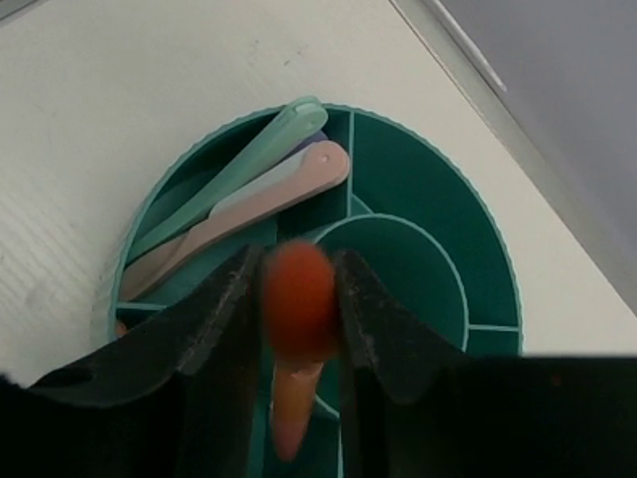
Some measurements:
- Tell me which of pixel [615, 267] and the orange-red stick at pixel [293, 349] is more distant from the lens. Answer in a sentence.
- I'd go with pixel [615, 267].
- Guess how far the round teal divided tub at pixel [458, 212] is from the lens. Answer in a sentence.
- Its depth is about 24.6 centimeters.
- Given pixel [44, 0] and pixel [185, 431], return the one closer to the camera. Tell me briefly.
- Looks like pixel [185, 431].
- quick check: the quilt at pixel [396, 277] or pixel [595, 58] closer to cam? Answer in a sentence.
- There isn't a quilt in this view.
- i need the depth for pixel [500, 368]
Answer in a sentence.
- I'd estimate 3.4 centimeters.
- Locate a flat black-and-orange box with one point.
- I don't see any flat black-and-orange box in this image.
